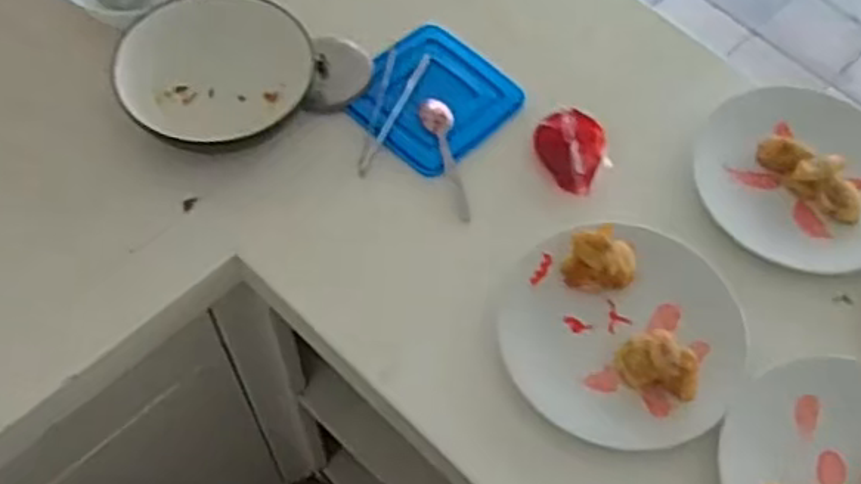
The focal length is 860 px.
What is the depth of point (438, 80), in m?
0.809
